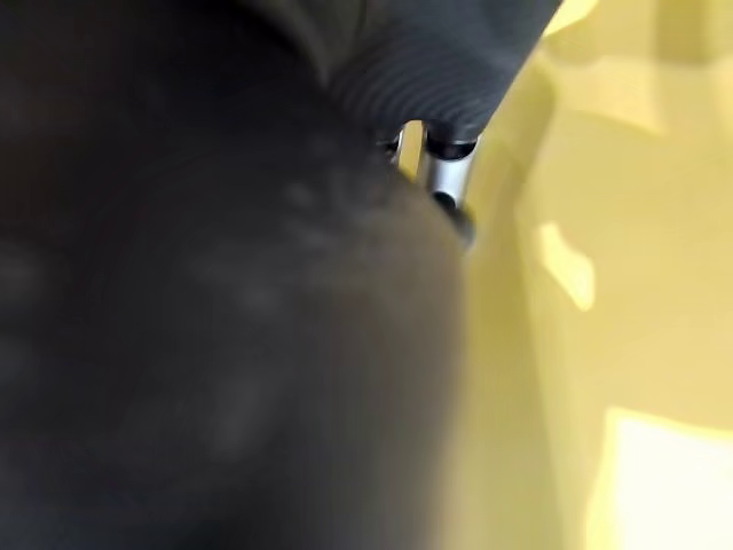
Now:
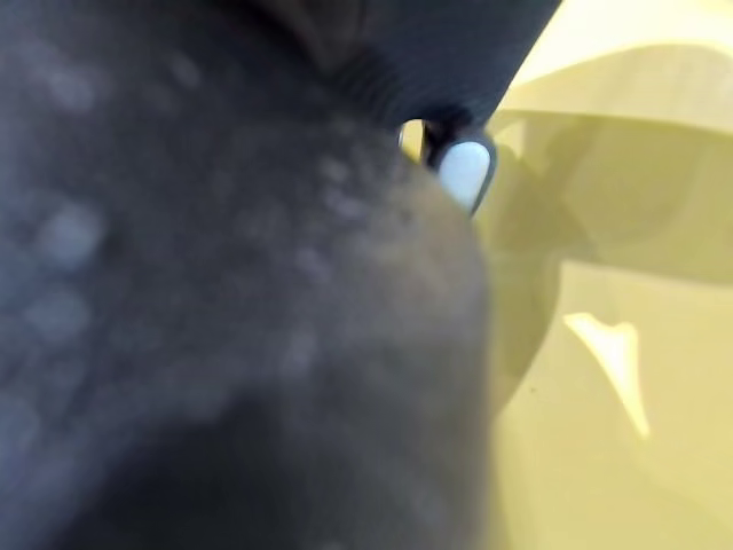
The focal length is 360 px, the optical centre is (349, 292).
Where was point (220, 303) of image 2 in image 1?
out of view
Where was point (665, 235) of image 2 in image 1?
out of view
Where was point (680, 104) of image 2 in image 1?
out of view
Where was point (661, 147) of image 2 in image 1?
out of view
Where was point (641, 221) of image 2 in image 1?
out of view
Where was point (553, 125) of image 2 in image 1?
out of view
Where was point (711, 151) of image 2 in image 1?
out of view
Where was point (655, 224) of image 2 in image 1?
out of view
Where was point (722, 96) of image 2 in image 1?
out of view
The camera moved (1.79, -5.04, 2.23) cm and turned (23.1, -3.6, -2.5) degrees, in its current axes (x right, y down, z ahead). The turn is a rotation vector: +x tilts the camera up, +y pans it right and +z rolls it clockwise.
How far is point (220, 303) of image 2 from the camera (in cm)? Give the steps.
Same point in image 1: out of view, so can't triangulate
Estimated depth ≈ 4.8 cm
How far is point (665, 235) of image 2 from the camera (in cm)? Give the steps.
Same point in image 1: out of view, so can't triangulate
Estimated depth ≈ 12.3 cm
